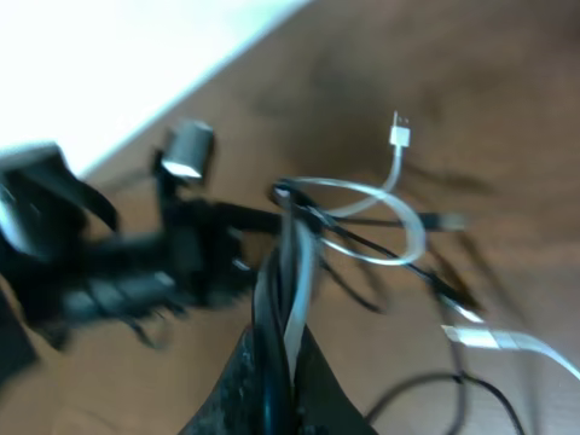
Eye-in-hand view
In this image, is pixel (505,328) over 27 inches away from the camera? (yes/no) no
which one closer to camera, pixel (227,21) or pixel (359,46)? pixel (359,46)
For my depth test, please say which of pixel (10,51) and pixel (574,168) is the farther object. pixel (10,51)
Next: pixel (442,398) or pixel (247,79), which is closer to the camera? pixel (442,398)
How far would I have to move to get from pixel (442,398) to pixel (10,51) in a straight line, in inches? No need to be exact. 26
